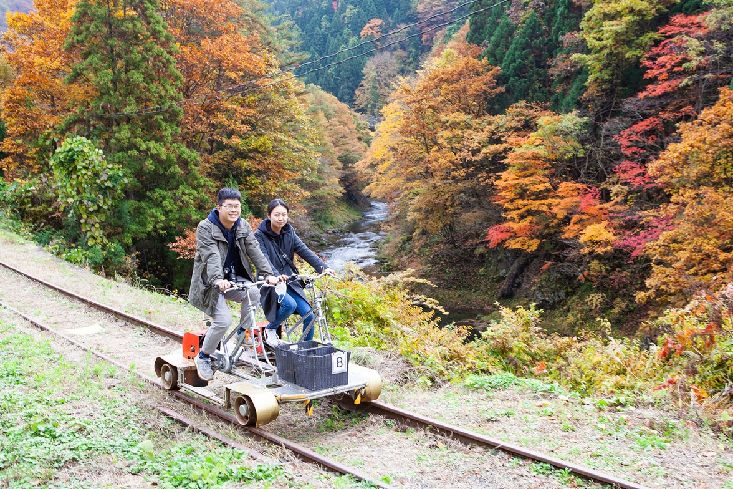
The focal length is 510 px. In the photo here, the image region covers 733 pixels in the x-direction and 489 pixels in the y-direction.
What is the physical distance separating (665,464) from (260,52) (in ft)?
73.8

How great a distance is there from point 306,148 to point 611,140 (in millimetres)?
11901

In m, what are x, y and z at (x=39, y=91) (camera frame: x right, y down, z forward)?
(-12.22, -5.70, 19.02)

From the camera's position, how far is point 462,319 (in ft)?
61.5

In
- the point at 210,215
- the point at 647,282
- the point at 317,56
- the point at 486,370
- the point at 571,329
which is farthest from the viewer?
the point at 317,56

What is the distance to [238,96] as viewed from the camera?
65.0 feet

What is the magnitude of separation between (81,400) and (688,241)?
34.9ft

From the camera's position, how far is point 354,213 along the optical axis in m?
42.3

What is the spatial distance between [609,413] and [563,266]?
13.5 meters

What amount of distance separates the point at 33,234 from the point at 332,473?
17.7 meters

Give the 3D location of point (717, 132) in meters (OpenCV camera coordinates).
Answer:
(7.15, -2.28, 10.30)

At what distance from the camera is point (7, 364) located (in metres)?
5.69

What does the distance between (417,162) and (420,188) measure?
4.13 ft

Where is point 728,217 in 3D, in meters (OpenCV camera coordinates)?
(6.78, -0.51, 9.48)

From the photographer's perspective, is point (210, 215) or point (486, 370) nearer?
point (210, 215)

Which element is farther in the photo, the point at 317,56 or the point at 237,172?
the point at 317,56

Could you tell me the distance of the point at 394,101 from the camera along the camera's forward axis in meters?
25.2

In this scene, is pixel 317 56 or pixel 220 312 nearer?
pixel 220 312

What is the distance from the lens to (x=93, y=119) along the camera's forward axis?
1679 cm

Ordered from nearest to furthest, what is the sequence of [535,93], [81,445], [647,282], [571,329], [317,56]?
[81,445], [647,282], [571,329], [535,93], [317,56]

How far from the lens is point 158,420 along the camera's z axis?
4737 mm

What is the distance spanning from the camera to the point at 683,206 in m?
11.2

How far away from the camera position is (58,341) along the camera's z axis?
7.03 metres
